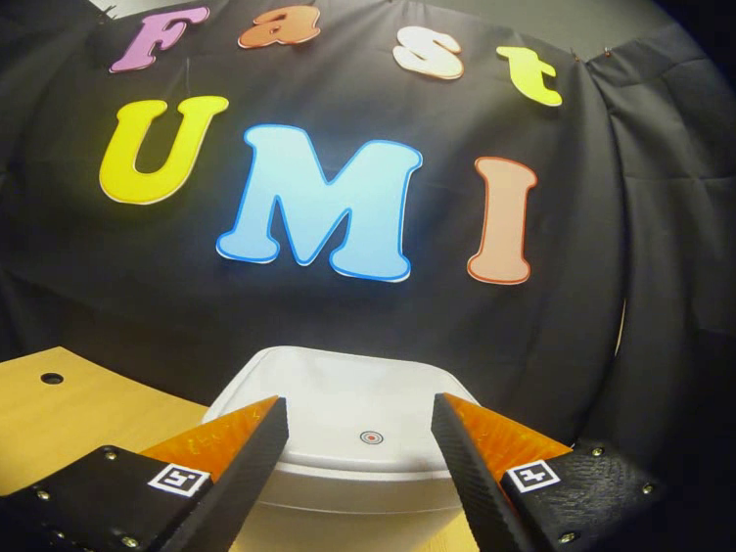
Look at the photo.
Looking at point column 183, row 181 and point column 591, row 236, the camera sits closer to point column 183, row 181.
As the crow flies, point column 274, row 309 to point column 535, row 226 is 57 cm.
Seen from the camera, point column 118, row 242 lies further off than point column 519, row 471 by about 43 cm.
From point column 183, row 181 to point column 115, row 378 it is 50 cm.
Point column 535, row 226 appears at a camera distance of 60 cm.
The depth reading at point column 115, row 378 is 47 cm.
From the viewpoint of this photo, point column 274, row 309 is 54 cm away.
